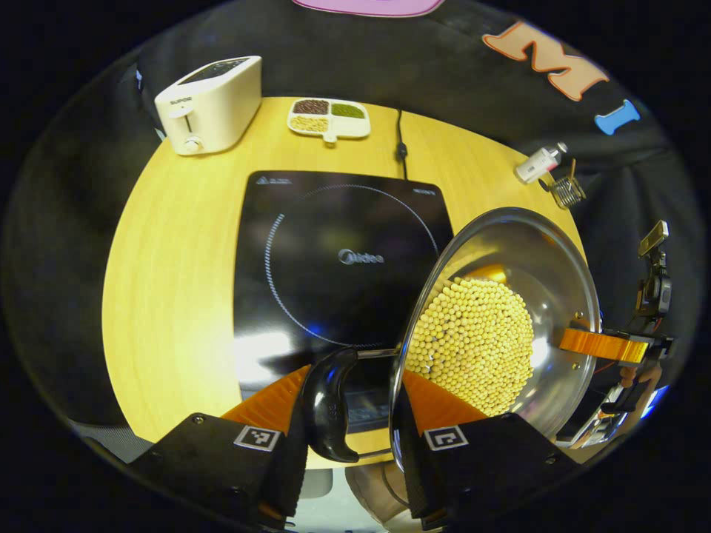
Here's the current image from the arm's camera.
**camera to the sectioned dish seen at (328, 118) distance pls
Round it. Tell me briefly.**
Roughly 36 centimeters.

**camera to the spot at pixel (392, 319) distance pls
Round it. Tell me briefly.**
Roughly 24 centimeters.

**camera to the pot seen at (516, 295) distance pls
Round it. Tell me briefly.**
Roughly 21 centimeters.

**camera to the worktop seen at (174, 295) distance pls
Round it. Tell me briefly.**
Roughly 23 centimeters.

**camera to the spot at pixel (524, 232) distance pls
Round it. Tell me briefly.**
Roughly 17 centimeters.

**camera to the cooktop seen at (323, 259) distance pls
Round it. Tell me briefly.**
Roughly 25 centimeters.

